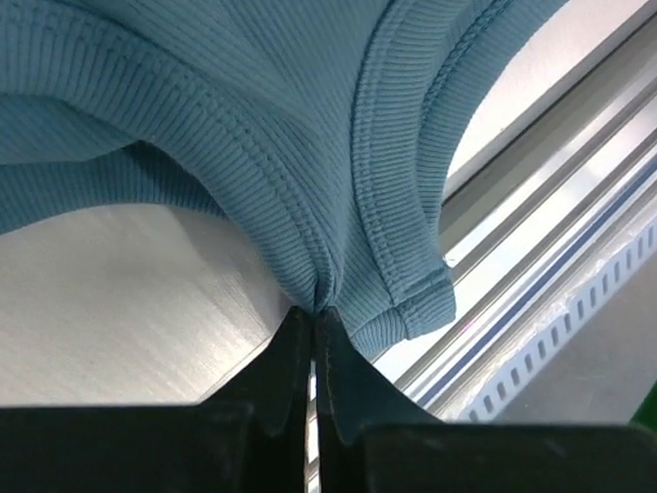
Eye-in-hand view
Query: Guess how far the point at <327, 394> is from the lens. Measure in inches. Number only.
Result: 3.3
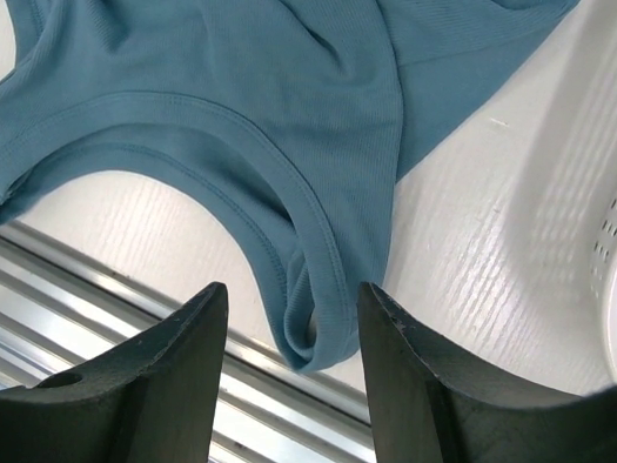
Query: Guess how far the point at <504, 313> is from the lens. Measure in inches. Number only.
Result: 10.2
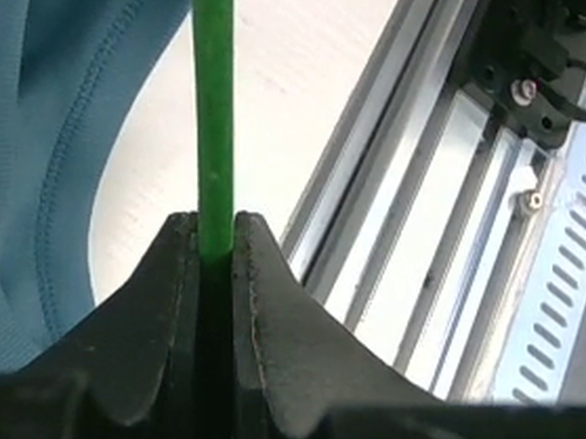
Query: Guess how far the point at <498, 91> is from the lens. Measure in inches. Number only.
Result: 15.8
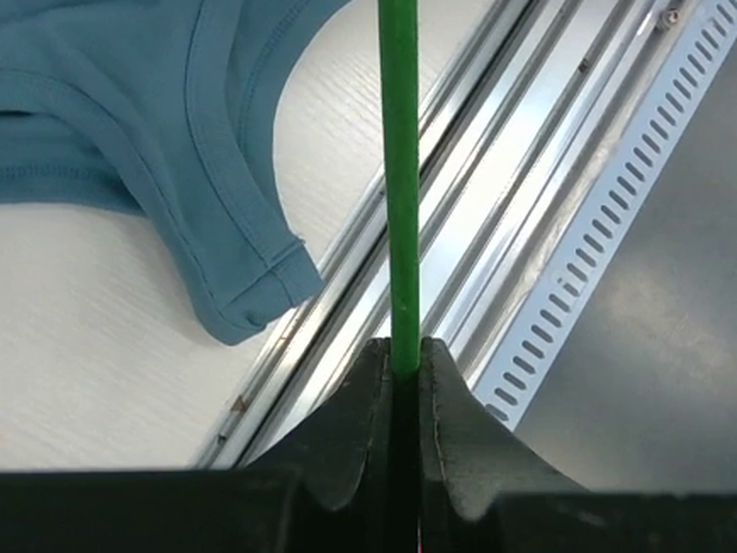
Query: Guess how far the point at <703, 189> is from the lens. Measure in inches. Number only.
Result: 17.1
